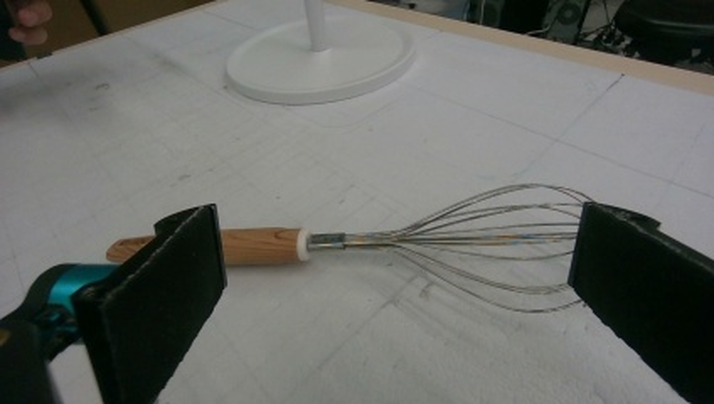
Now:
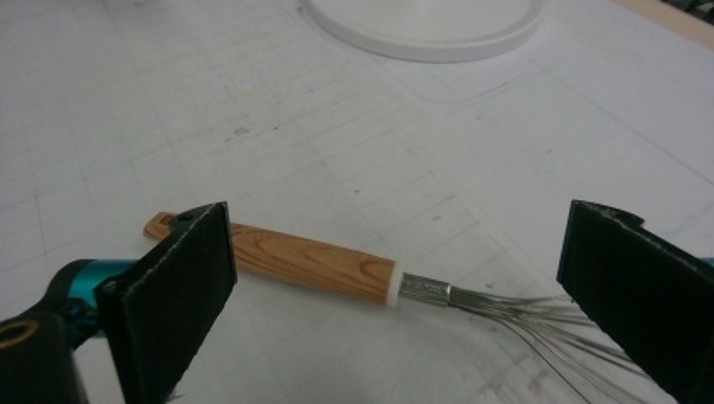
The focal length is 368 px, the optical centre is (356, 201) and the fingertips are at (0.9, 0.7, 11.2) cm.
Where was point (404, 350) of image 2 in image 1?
[321, 292]
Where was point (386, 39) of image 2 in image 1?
[293, 92]
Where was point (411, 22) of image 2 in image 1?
[313, 76]
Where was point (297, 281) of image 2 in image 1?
[229, 259]
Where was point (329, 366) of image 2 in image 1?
[263, 316]
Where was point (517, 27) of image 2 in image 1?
[395, 63]
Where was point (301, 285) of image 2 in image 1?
[234, 262]
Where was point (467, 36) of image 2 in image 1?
[355, 77]
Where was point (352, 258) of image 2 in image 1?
[268, 231]
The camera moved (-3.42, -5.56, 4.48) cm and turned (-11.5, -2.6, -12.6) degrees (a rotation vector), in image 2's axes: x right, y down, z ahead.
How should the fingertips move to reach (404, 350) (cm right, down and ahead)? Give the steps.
In image 1: (321, 292)
Lens distortion: small
Without the rotation = (321, 292) rotated by (11.5, 2.6, 12.6) degrees = (328, 209)
Disparity in y = 209 - 350 = -141 px
Pixels from centre = 209 - 201 = 8 px
Depth = (focal length * move down - pixels from centre * move ahead) / disparity = (368 * (-5.56) - 8 * 4.48) / (-141) = (-2046.08 - 35.84) / (-141) = -2081.92 / (-141) = 14.8 cm
Right of the camera = (x - centre x) * depth / focal length = (404 - 356) * 14.8 / 368 = 1.9 cm
Down from the camera = (y - centre y) * depth / focal length = (350 - 201) * 14.8 / 368 = 6.0 cm
From the fingertips = (right, down, depth) - fingertips = (1.9, 6.0, 14.8) - (0.9, 0.7, 11.2) = (1.0, 5.3, 3.6) cm
Between the fingers? no
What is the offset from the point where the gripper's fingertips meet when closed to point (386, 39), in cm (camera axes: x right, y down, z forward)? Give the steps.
In image 1: (293, 92)
Lens distortion: small
Without the rotation = (293, 92) rotated by (11.5, 2.6, 12.6) degrees = (341, -4)
Disparity in x = 341 - 386 = -45 px
Pixels from centre = 341 - 356 = -15 px
Depth = (focal length * move right - pixels from centre * move ahead) / disparity = (368 * (-3.42) - (-15) * 4.48) / (-45) = (-1258.56 - (-67.2)) / (-45) = -1191.36 / (-45) = 26.5 cm
Right of the camera = (x - centre x) * depth / focal length = (386 - 356) * 26.5 / 368 = 2.2 cm
Down from the camera = (y - centre y) * depth / focal length = (39 - 201) * 26.5 / 368 = -11.7 cm
From the fingertips = (right, down, depth) - fingertips = (2.2, -11.7, 26.5) - (0.9, 0.7, 11.2) = (1.3, -12.4, 15.3) cm
Between the fingers? no
